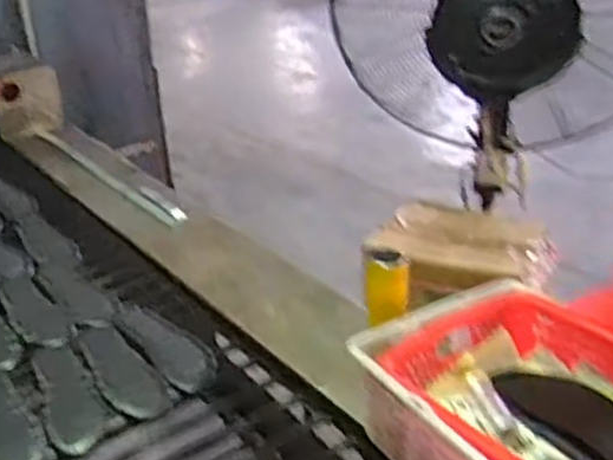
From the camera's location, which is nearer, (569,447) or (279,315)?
(569,447)

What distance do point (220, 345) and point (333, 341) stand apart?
34.1 centimetres

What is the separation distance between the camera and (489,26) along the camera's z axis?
5.207ft

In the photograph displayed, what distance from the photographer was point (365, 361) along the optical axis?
1.085 meters

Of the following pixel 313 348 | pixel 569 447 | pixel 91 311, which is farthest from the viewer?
pixel 91 311

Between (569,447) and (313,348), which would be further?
(313,348)

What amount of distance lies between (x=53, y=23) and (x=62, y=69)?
0.548ft

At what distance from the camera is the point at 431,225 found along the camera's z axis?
1893 mm

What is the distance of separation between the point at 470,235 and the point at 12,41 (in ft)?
5.508

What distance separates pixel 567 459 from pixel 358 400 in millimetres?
302

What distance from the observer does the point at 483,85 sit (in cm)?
170.6

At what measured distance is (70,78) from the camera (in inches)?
99.07

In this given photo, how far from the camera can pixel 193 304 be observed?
62.06 inches

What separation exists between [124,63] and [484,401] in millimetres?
1968

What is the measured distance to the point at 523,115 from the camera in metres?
1.740

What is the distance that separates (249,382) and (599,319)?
0.686m

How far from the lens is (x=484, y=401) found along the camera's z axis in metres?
1.136

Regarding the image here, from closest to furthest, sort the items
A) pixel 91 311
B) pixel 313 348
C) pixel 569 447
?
pixel 569 447 → pixel 313 348 → pixel 91 311

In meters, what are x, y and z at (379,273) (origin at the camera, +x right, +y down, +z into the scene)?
(0.109, 0.067, 1.219)

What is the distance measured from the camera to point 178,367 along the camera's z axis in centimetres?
132.7

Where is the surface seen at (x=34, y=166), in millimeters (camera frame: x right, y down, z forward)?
(-831, -193, 2094)

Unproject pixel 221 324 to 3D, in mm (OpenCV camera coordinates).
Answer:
(-181, 189, 1488)
